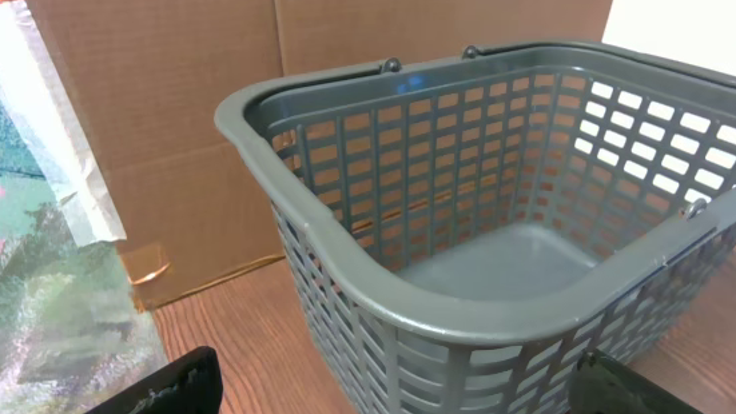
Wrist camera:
Input: Report the depth value at the spot at (x=160, y=115). Report lengths in mm. Number only.
Output: 430
Input: How far does the spot at (x=502, y=27) lie from the point of view of this shot? Report lengths in mm. Number only.
Output: 609
Input: How far into the scene is the spot at (x=408, y=378), counting from the camera? Report lengths in mm. Number only.
Output: 217
Input: What's the distance to the spot at (x=310, y=120) from the camera position? Report lengths in mm. Number only.
Output: 373
Input: At what distance from the camera does the spot at (x=517, y=67) appear? Report lengths in mm. Number only.
Output: 473
Input: Is the spot at (x=731, y=401) more than 900 mm from where the picture was taken? (Y/N)
Output: N
Input: Report the depth value at the spot at (x=143, y=39). Report lengths in mm. Number only.
Output: 393
